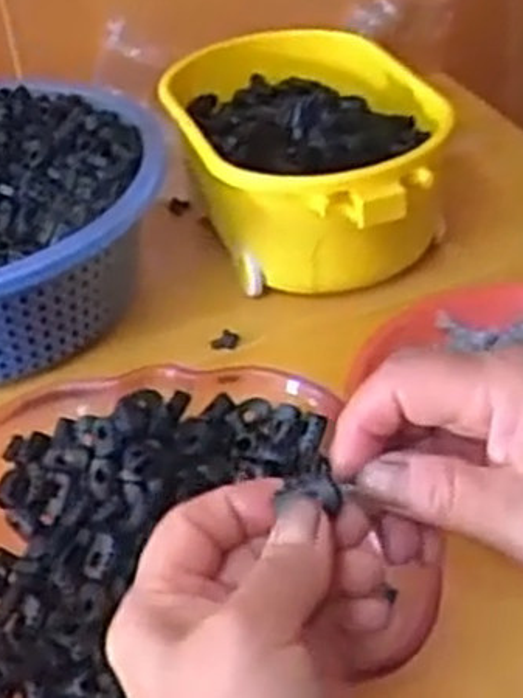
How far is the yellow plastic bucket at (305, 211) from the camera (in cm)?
77.0
